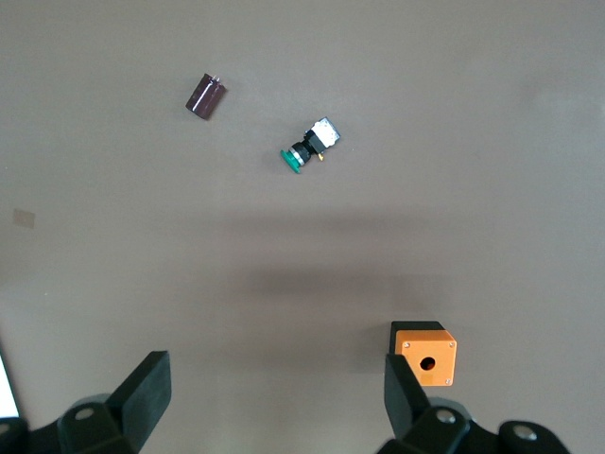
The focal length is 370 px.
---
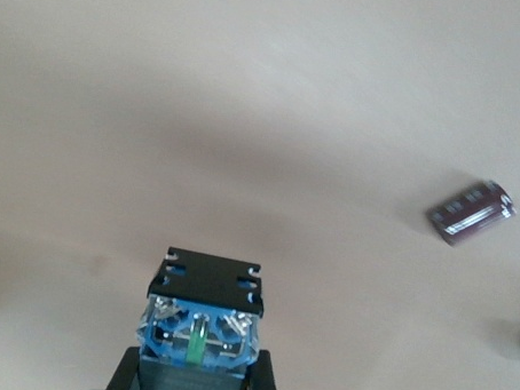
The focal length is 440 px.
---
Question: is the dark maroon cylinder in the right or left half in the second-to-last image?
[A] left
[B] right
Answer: A

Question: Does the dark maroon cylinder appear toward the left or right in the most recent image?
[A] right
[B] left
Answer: A

